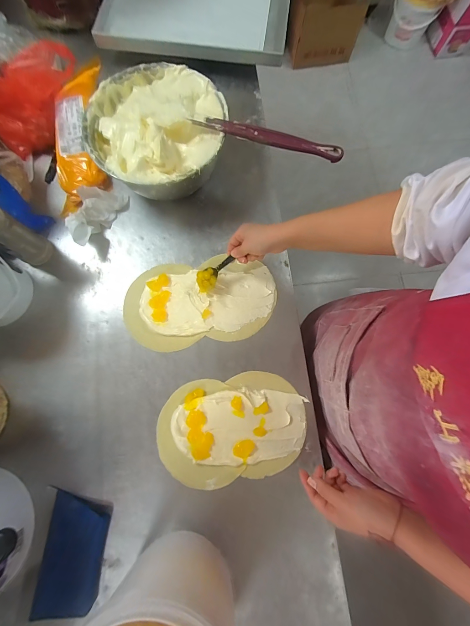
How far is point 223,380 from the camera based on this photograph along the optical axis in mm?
494

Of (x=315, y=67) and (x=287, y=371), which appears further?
(x=315, y=67)

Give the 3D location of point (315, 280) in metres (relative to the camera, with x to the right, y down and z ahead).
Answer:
(0.395, -0.158, 1.296)

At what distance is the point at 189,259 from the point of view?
0.55 metres

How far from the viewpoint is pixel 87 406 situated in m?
0.48

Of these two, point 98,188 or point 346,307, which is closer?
point 346,307

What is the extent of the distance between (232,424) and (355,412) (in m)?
0.21

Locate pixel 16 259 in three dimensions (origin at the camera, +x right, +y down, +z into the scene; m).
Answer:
(-0.430, -0.106, 0.521)

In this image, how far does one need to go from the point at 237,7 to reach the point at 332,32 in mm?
1139

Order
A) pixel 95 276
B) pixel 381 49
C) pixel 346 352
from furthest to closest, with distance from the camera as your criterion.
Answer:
pixel 381 49 > pixel 95 276 > pixel 346 352

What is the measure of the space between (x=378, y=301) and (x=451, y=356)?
0.729 ft

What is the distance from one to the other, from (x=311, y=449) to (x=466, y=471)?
289 millimetres

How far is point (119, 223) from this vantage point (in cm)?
56.6

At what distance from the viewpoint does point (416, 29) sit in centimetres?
139.0

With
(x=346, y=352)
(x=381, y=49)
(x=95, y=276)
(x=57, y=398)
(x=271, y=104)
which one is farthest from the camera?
(x=381, y=49)

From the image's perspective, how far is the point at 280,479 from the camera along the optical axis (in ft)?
1.49

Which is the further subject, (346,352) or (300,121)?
(300,121)

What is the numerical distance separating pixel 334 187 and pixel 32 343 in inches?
59.82

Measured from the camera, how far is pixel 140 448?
1.545 feet

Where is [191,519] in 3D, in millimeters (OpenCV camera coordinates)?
(-72, 344, 441)

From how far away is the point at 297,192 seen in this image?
143.1 centimetres

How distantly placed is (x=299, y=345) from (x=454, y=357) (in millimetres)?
319

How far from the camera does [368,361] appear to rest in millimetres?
343
